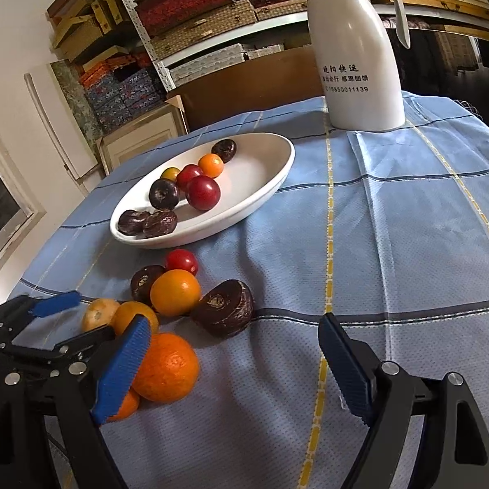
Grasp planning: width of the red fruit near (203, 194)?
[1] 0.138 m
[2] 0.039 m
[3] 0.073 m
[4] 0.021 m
[2]
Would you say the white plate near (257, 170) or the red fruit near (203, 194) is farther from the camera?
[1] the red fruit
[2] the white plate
[2]
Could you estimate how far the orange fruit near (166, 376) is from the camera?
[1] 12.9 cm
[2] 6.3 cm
[1]
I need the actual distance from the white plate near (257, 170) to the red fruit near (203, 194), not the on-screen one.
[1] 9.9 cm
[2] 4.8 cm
[1]
